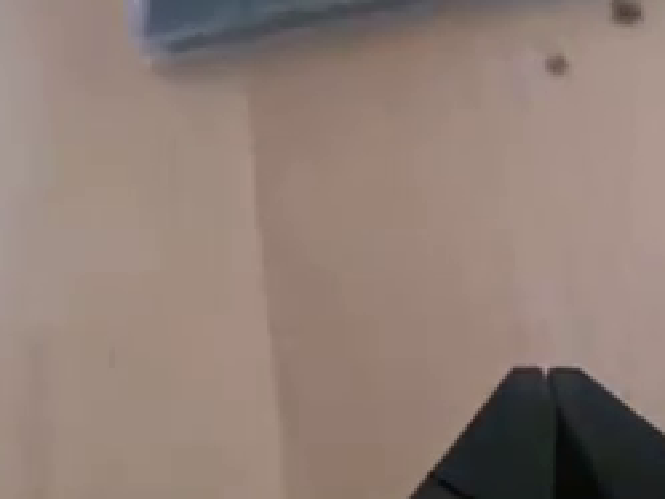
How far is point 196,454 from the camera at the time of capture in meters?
0.170

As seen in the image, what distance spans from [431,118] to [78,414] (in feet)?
0.305

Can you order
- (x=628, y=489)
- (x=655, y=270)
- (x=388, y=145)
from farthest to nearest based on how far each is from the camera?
(x=388, y=145) → (x=655, y=270) → (x=628, y=489)

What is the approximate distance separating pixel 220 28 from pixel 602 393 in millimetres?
140

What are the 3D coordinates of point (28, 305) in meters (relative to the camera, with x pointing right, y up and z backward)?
(-0.063, -0.012, -0.193)

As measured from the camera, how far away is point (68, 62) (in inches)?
8.35

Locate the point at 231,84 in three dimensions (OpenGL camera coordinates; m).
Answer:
(-0.021, 0.036, -0.196)

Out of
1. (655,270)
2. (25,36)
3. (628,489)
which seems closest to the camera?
(628,489)

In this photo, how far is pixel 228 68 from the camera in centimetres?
19.8

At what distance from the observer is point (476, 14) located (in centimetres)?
18.4

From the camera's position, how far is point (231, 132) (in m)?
0.192

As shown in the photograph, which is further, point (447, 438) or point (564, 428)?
point (447, 438)

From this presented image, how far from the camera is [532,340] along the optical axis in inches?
6.18

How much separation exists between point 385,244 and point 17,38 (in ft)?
0.355

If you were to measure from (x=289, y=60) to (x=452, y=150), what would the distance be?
0.044 metres

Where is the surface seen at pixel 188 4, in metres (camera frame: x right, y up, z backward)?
(-0.032, 0.056, -0.207)

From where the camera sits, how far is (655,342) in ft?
0.491

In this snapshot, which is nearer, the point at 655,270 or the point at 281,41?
the point at 655,270

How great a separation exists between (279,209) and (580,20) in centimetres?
7.4

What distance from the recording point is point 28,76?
214 mm

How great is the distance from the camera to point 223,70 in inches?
7.81

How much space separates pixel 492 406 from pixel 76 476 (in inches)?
4.44
